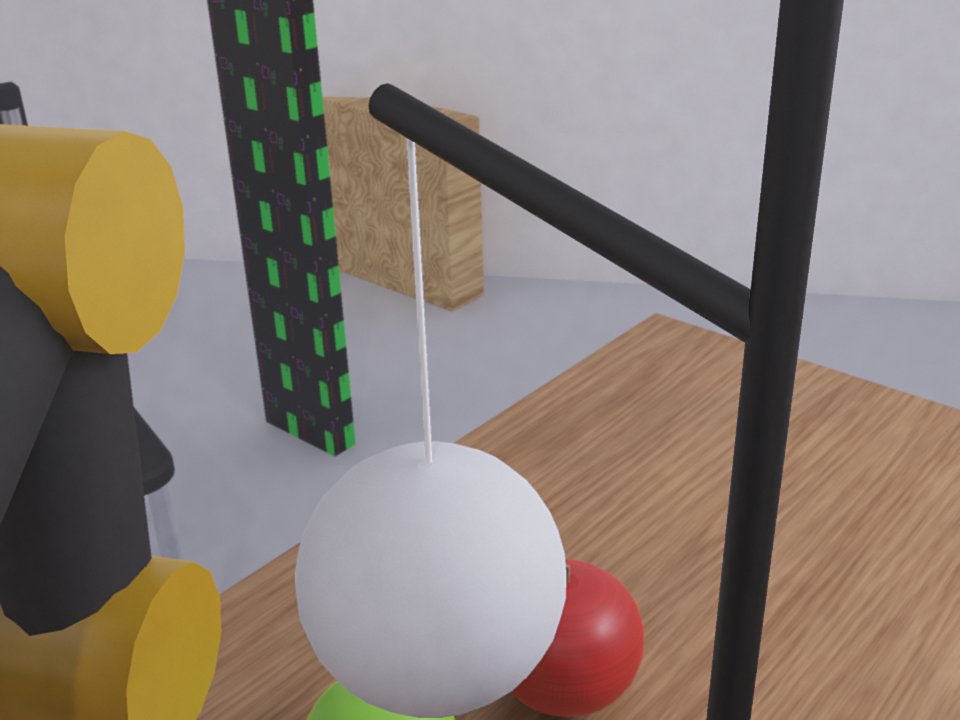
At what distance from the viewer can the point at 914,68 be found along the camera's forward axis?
2476 mm

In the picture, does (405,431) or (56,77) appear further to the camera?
(56,77)

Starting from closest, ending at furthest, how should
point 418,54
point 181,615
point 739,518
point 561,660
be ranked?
point 739,518 < point 181,615 < point 561,660 < point 418,54

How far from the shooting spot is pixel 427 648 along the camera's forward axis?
240mm

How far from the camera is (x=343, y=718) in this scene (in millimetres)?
506

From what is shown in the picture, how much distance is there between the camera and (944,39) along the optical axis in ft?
7.989

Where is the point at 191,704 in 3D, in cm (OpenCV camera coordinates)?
(-10.9, 13.0, 41.5)

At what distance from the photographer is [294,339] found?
2107 millimetres

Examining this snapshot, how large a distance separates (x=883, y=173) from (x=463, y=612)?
2.597 meters

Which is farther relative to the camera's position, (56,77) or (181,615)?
(56,77)

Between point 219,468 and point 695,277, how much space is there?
2.066m

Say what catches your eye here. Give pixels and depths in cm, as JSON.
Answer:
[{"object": "ball", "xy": [430, 580], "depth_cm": 23.9}]

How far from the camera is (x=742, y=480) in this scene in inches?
7.10

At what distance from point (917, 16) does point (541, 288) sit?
1.076m

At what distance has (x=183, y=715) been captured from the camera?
16.11 inches

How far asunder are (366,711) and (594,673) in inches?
4.66

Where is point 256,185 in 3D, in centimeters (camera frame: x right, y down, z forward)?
(-40.7, -31.8, 199.6)

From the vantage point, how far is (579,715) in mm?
570
